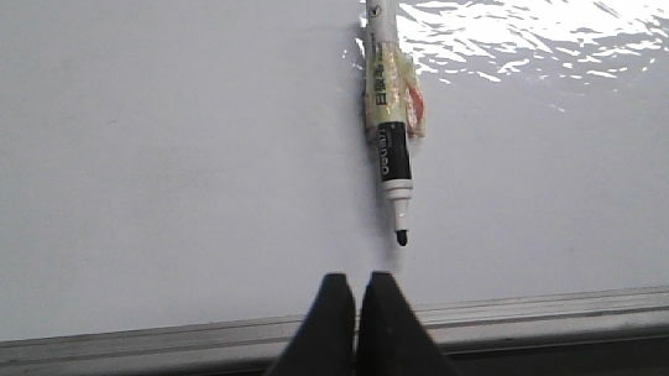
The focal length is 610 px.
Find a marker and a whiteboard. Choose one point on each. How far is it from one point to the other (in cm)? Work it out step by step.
Marker: at (387, 88), depth ≈ 28.7 cm
Whiteboard: at (167, 168), depth ≈ 30.0 cm
Gap across the image ≈ 11.4 cm
Depth gap = 30.0 - 28.7 = 1.3 cm
Straight-line distance = √(gap across the image² + depth gap²) = √(11.4² + 1.3²) = 11.5 cm
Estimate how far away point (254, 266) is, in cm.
28.7
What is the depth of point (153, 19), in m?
0.325
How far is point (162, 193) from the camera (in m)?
0.297
